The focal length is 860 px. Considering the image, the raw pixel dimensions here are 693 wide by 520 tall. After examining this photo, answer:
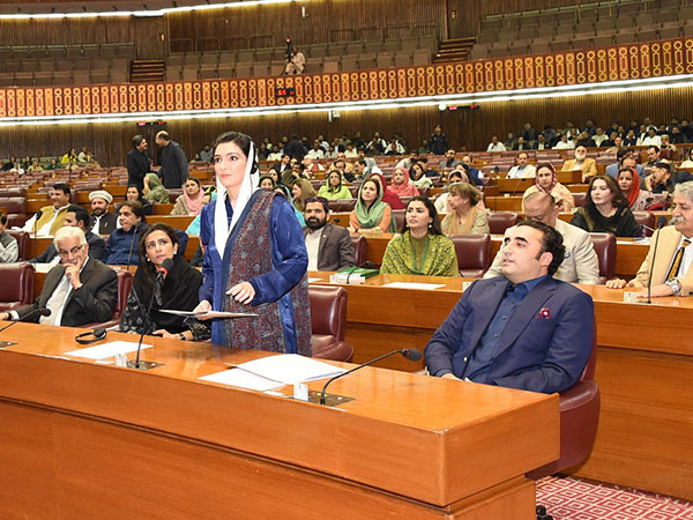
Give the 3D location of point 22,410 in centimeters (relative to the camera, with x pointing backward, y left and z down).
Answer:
(-256, 97, 45)

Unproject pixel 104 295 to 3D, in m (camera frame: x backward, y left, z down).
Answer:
(-4.21, 1.19, 0.17)

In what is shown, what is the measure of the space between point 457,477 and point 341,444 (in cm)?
26

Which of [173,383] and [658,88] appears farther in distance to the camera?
[658,88]

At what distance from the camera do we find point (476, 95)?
19.0 metres

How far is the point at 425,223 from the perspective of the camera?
4.72 m

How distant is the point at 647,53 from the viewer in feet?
55.7

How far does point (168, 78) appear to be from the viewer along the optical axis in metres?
21.2

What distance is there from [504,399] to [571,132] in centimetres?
1558

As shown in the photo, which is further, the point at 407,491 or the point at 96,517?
the point at 96,517

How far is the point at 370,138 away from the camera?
20.7 m

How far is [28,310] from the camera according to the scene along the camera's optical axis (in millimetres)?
3414

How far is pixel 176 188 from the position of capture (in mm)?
9953

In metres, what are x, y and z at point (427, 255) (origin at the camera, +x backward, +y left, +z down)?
(-4.71, -0.45, -0.02)

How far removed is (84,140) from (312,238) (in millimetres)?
18010

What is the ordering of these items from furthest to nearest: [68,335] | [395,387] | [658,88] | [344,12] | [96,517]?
[344,12]
[658,88]
[68,335]
[96,517]
[395,387]

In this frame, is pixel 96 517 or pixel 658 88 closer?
pixel 96 517

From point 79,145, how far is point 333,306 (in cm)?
2008

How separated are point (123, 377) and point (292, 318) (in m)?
0.61

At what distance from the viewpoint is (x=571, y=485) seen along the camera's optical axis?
3201 millimetres

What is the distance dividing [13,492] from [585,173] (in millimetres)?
9046

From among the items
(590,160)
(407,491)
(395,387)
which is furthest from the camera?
(590,160)

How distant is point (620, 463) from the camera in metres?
3.17
